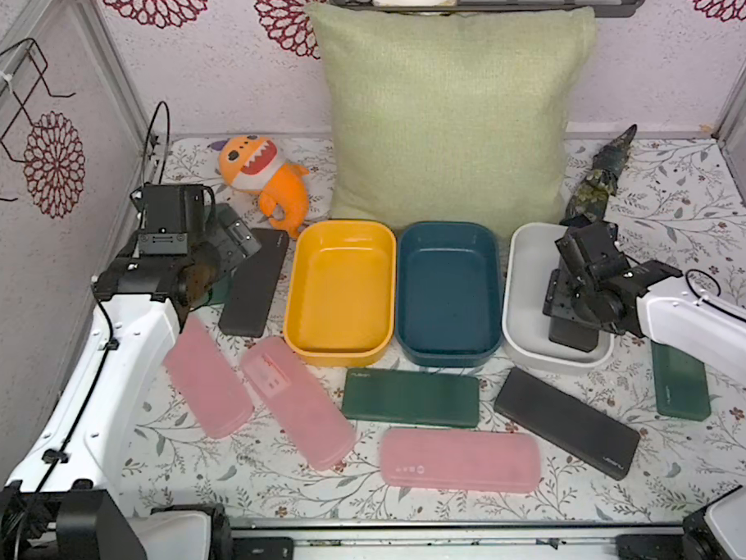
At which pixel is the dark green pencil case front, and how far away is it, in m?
(438, 398), 0.895 m
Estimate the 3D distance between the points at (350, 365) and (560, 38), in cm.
57.4
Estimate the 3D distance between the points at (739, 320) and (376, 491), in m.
0.519
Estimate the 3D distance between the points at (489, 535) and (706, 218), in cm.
67.6
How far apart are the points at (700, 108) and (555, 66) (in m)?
0.538
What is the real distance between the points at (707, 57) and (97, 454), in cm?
115.0
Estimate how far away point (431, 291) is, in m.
1.003
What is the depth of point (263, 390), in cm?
88.9
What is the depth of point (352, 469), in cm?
83.5
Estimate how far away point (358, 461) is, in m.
0.842
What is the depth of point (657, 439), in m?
0.862
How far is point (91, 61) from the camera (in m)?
1.091
